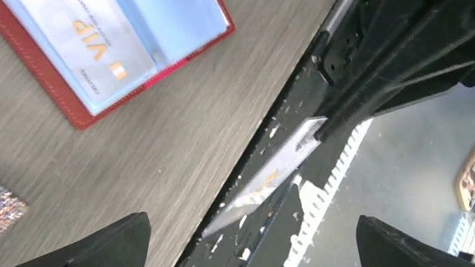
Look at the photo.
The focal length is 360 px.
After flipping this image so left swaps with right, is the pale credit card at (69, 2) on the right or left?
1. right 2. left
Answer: 1. right
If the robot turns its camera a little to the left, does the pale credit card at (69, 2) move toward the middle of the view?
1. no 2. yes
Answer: 2. yes
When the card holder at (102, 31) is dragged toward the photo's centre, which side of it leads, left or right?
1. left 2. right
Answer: 2. right
